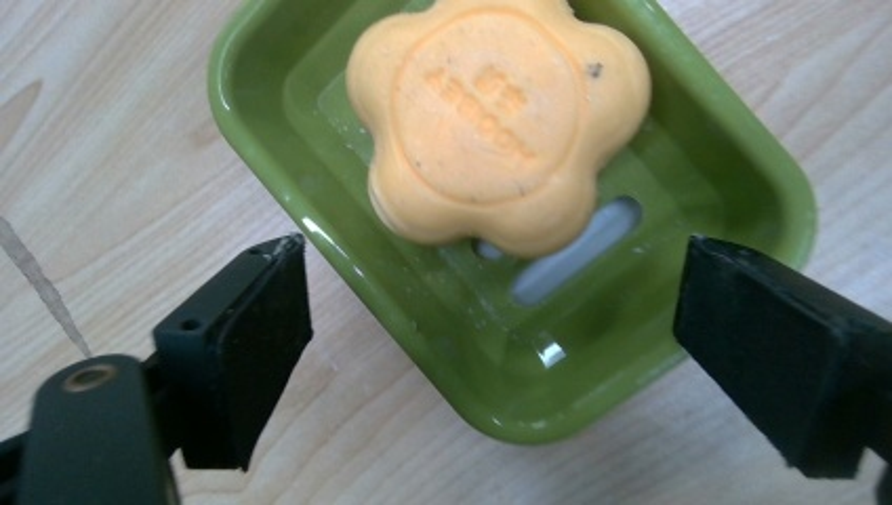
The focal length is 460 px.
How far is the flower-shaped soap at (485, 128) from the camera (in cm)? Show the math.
Physical size ≈ 5.3 cm
Edges: (367, 128), (636, 128)
Apparent size = 636 - 367 = 269 px
Distance from the camera = focal length × physical size / apparent size = 460 × 5.3 / 269 = 9.1 cm
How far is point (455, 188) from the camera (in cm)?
8.8
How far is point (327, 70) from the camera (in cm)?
12.0
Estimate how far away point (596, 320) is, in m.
0.129
